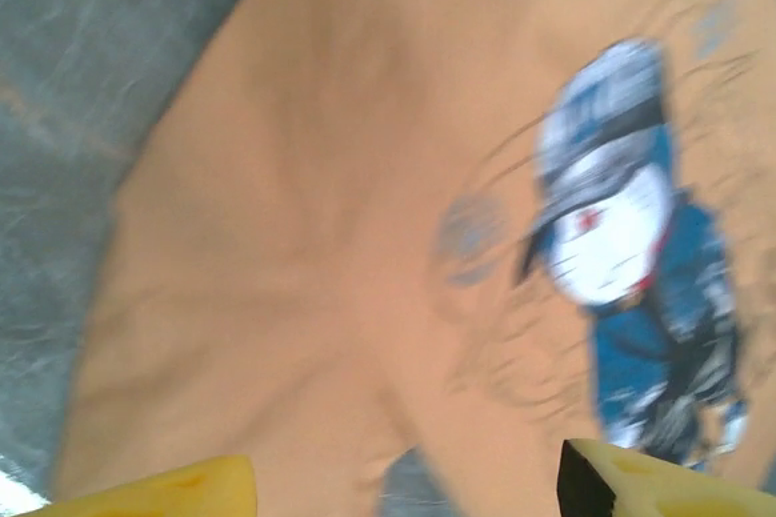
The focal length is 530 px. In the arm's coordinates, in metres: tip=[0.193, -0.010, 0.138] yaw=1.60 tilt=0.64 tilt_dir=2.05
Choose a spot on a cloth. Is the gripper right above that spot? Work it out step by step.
Cloth: at (475, 207)
Going straight down, the gripper lands at: (214, 312)
Gap right in the image ≈ 0.132 m
Gap up in the image ≈ 0.034 m
Image right, in the arm's axes = (cos(yaw), sin(yaw)) = (cos(1.60), sin(1.60)) = (-0.029, 1.000)
Image up, in the arm's axes = (-sin(yaw), cos(yaw)) = (-1.000, -0.029)
Move = gap right × image right + gap up × image up = 0.132 × (-0.029, 1.000) + 0.034 × (-1.000, -0.029) = (-0.038, 0.131) m
Target = tip + move = (0.193, -0.010) + (-0.038, 0.131) = (0.155, 0.121) m
Length of the move = √((-0.038)² + 0.131²) = 0.136 m
Lined up (within 0.02 m)? 0.136 ≥ 0.02, so no
